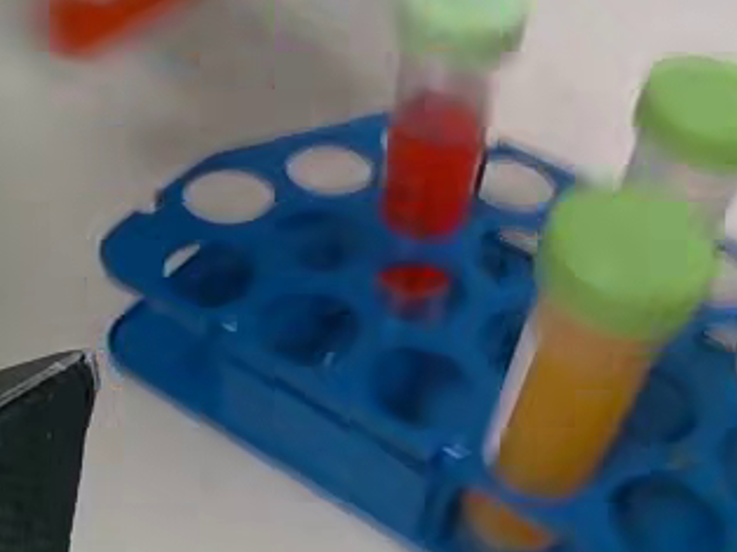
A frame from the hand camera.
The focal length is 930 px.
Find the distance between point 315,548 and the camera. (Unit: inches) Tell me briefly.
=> It's 10.2 inches away.
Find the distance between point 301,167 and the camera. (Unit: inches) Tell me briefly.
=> It's 12.9 inches away.
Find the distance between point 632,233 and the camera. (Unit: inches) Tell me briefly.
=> It's 7.7 inches away.
